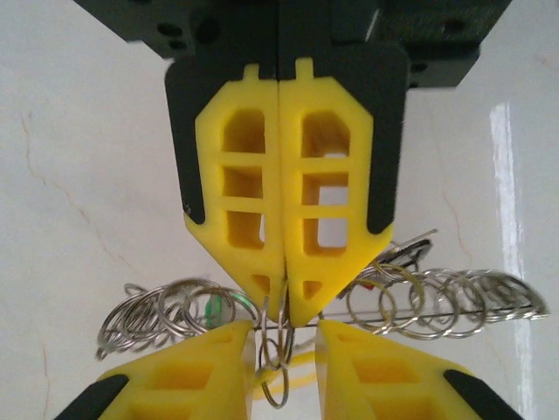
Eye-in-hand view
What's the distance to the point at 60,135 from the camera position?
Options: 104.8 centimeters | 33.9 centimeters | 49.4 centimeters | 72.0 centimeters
33.9 centimeters
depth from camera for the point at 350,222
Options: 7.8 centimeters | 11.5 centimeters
7.8 centimeters
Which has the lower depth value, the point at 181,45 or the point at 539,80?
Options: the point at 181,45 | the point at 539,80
the point at 181,45
